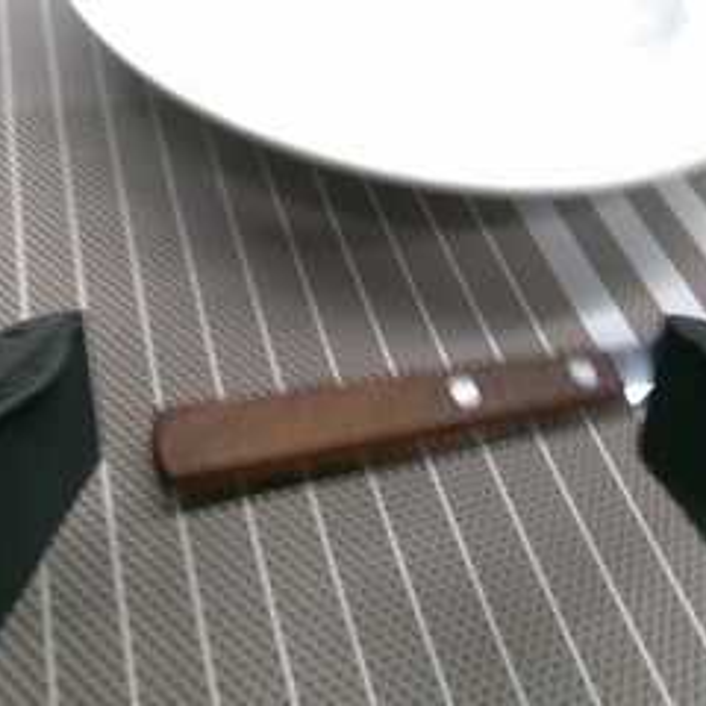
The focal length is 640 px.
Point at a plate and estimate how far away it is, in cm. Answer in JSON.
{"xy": [510, 95], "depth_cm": 18.7}
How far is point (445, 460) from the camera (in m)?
0.134
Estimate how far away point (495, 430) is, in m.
0.138
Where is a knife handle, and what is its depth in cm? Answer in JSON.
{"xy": [230, 442], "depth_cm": 12.3}
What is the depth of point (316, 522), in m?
0.125
